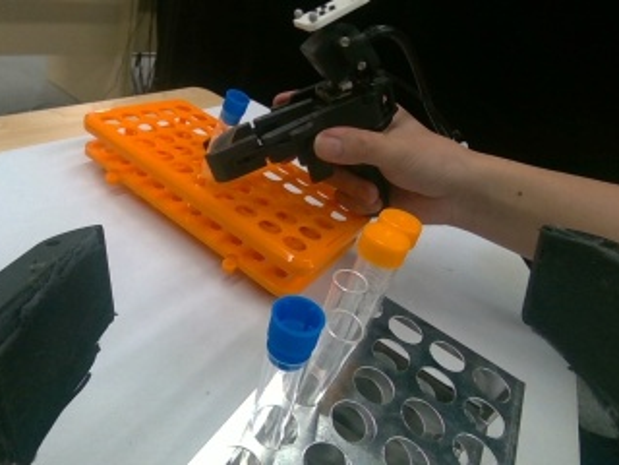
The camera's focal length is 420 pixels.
Has the spot at pixel 215,270 got more than 200 millimetres of space between it and the camera? Write 1 for yes and 0 for no.
1

whats closer to the camera the spot at pixel 294,436 or the spot at pixel 374,200
Reply in plain English.
I'd say the spot at pixel 294,436.

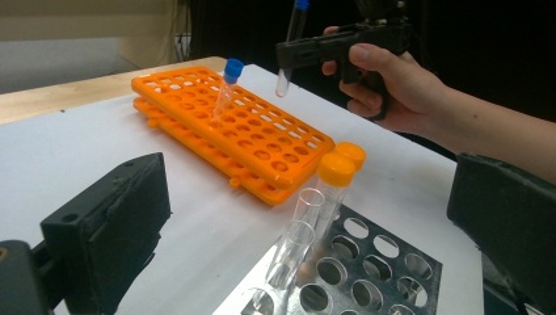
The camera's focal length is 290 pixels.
Has the spot at pixel 144,272 got more than 330 millimetres of space between it and the camera? Write 1 for yes and 0 for no.
0

whats closer to the camera the spot at pixel 508,130 or the spot at pixel 538,269
Reply in plain English.
I'd say the spot at pixel 538,269.

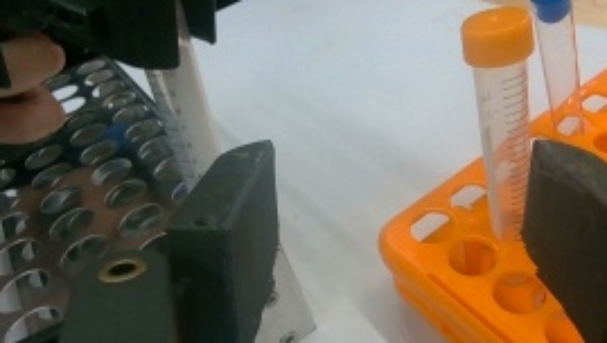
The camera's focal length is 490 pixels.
Has the spot at pixel 77,3 got more than 300 millimetres of space between it and the camera? Write 1 for yes and 0 for no.
0

whats closer to the camera the spot at pixel 251,1 or the spot at pixel 529,147
Reply in plain English.
I'd say the spot at pixel 529,147.

